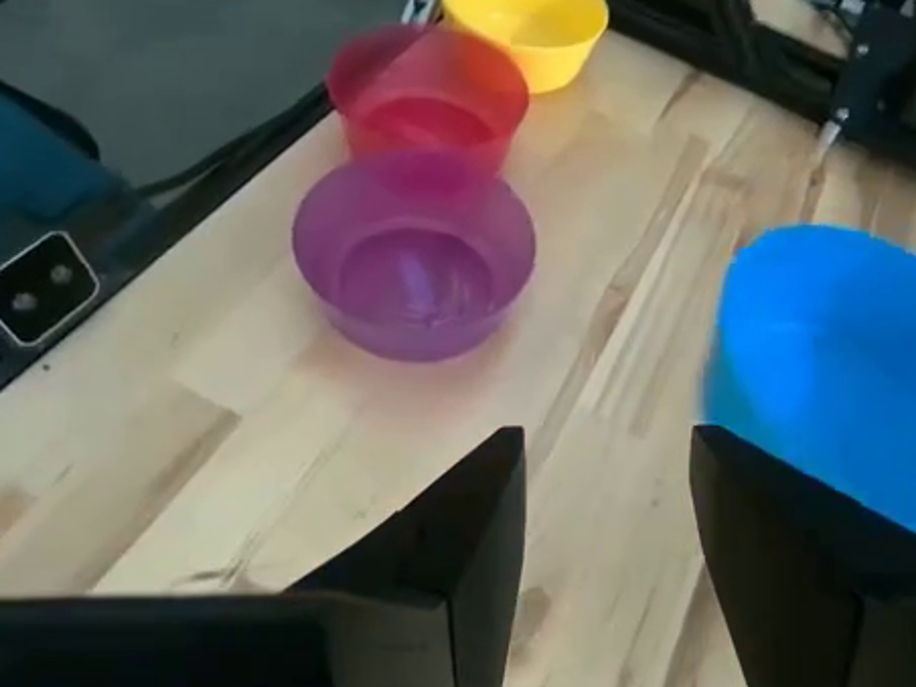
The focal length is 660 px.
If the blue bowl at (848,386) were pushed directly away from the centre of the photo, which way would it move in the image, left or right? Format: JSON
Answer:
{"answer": "right"}
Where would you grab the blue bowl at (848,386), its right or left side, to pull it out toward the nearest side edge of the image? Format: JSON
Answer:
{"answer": "right"}
